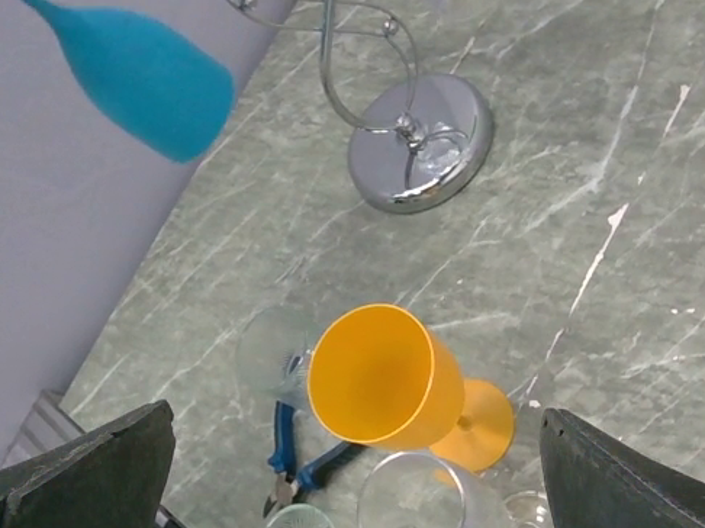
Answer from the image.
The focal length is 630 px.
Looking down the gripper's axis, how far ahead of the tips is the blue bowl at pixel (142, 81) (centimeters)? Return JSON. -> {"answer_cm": 30.8}
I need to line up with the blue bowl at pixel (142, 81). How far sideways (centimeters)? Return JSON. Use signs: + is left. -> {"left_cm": 14.8}
